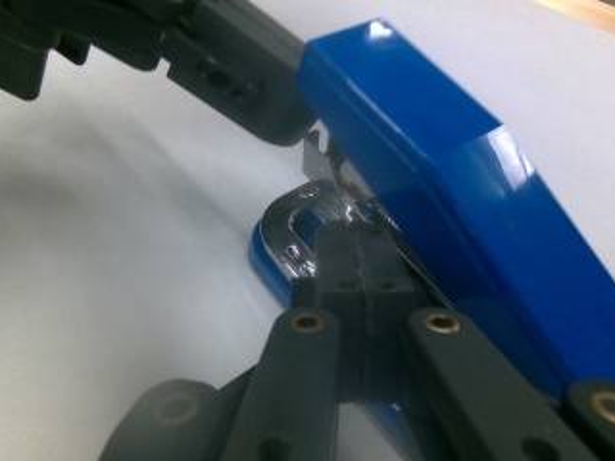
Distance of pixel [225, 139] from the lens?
17.9 centimeters.

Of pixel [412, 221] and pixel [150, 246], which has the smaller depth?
Pixel [412, 221].

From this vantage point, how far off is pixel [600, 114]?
19.4 centimeters.

